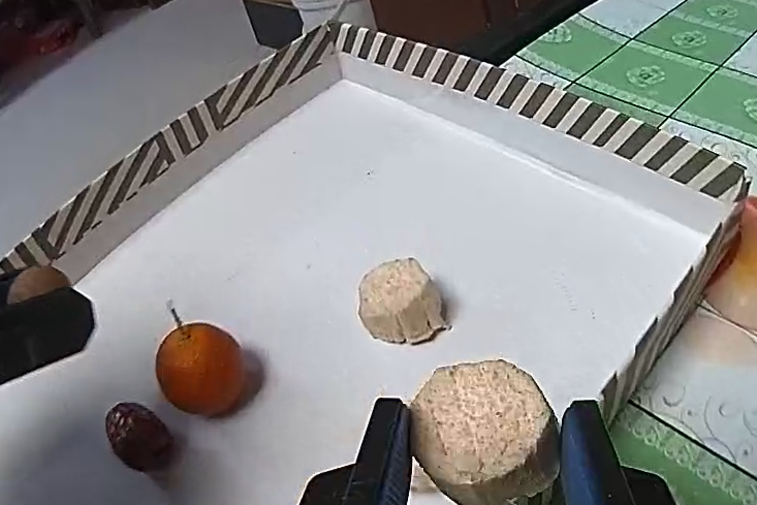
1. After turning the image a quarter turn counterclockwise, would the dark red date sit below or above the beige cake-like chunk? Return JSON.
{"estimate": "below"}
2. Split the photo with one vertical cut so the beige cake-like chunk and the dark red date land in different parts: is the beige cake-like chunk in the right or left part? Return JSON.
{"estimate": "right"}
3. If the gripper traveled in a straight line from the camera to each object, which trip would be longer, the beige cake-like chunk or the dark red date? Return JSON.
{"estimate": "the dark red date"}
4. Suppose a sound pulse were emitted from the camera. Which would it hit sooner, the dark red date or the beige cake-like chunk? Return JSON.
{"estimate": "the beige cake-like chunk"}
